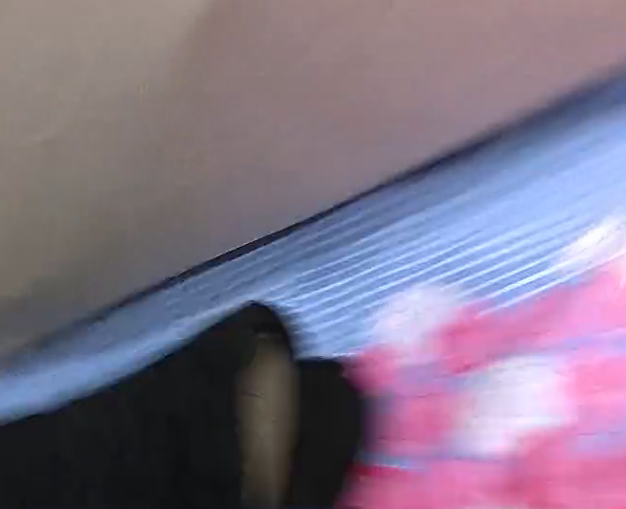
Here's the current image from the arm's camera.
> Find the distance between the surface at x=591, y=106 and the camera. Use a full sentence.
The image puts the surface at x=591, y=106 at a depth of 10.5 in.
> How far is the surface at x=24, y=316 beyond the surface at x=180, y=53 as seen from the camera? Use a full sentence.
The surface at x=24, y=316 sits deeper in the scene than the surface at x=180, y=53, by 6.0 in.
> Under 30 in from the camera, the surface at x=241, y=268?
Yes
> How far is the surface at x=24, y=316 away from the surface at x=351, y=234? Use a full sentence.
Going straight from the surface at x=24, y=316 to the surface at x=351, y=234 covers 8.1 in.
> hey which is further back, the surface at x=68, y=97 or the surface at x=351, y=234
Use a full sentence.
Of the surface at x=68, y=97 and the surface at x=351, y=234, the more remote from the camera is the surface at x=351, y=234.
